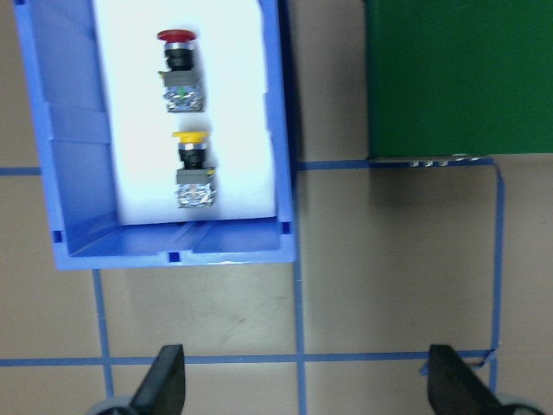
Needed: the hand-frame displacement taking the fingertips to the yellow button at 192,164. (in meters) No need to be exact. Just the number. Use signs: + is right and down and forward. [-0.10, -0.07, 0.26]
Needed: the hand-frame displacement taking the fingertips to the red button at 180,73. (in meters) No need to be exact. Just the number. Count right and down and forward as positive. [-0.11, -0.16, 0.24]
